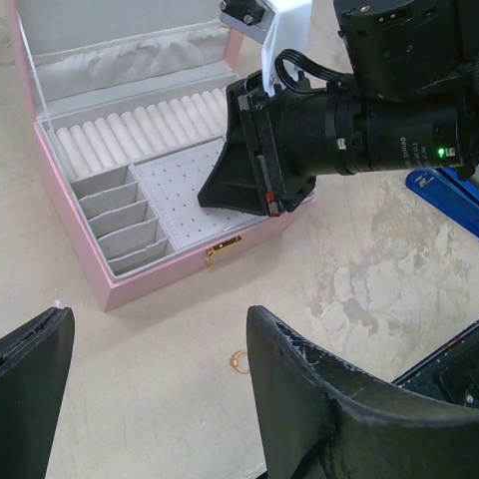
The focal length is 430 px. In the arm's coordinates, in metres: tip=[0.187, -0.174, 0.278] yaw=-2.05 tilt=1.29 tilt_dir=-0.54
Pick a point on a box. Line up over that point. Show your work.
Box: at (126, 62)
Where the gripper would land: (104, 398)
Offset right in the image ≈ -0.011 m (as if seen from straight overhead; perspective puts the point's pixel right of the landing spot)
Offset up in the image ≈ 0.290 m
Image right, in the arm's axes = (cos(yaw), sin(yaw)) = (cos(-2.05), sin(-2.05)) = (-0.461, -0.887)
Image up, in the arm's axes = (-sin(yaw), cos(yaw)) = (0.887, -0.461)
Move = offset right × image right + offset up × image up = -0.011 × (-0.461, -0.887) + 0.290 × (0.887, -0.461) = (0.262, -0.124) m
Target = tip + move = (0.187, -0.174) + (0.262, -0.124) = (0.449, -0.298) m
Length of the move = √(0.262² + (-0.124)²) = 0.290 m
Lined up before moving (within 0.02 m)? 0.290 ≥ 0.02, so no
